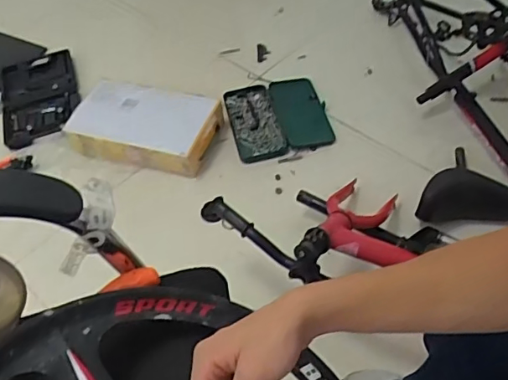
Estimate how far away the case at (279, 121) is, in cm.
139.7
